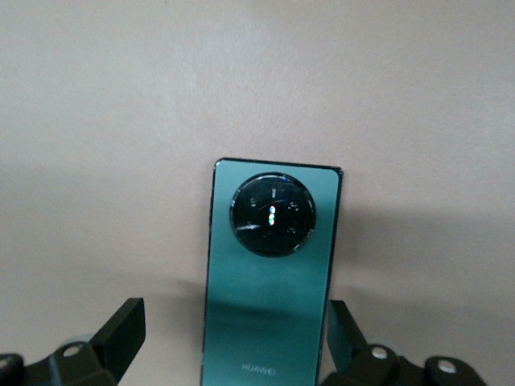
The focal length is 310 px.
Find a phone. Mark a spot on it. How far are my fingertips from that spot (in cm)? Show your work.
Where the fingertips would meet: at (239, 307), depth ≈ 16.4 cm
Phone: at (274, 209), depth ≈ 16.5 cm
Ahead = object depth - fingertip depth = 16.5 - 16.4 = 0.1 cm
Right of the fingertips ≈ 1.9 cm
Down from the fingertips ≈ -5.2 cm
Distance = sqrt(ahead^2 + right^2 + down^2) = sqrt(0.1^2 + 1.9^2 + (-5.2)^2) = 5.5 cm
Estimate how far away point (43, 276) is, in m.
0.203
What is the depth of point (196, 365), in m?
0.198
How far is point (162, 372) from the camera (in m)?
0.201
